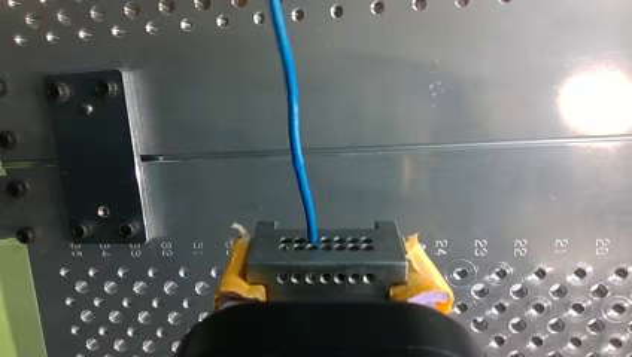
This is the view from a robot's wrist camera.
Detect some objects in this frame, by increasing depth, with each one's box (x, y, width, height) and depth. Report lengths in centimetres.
- black bolt: [95, 80, 23, 18], 24.8 cm
- black bolt: [45, 82, 25, 19], 25.2 cm
- black metal plate: [45, 70, 101, 174], 25.4 cm
- black bolt: [118, 222, 22, 16], 26.5 cm
- black bolt: [0, 131, 18, 19], 26.7 cm
- black bolt: [72, 220, 20, 19], 26.9 cm
- black bolt: [6, 180, 22, 18], 27.5 cm
- black bolt: [15, 226, 21, 18], 27.7 cm
- green tape: [0, 238, 46, 119], 29.9 cm

